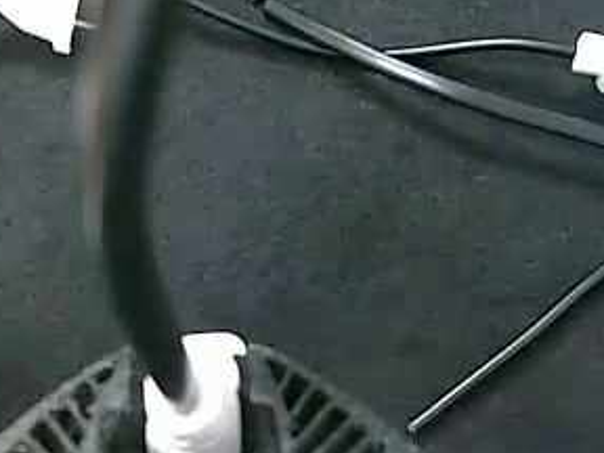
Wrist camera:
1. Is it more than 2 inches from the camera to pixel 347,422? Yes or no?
yes
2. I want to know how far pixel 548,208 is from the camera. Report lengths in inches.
9.4
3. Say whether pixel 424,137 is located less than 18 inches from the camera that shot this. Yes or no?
yes
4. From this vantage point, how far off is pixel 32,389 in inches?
8.9
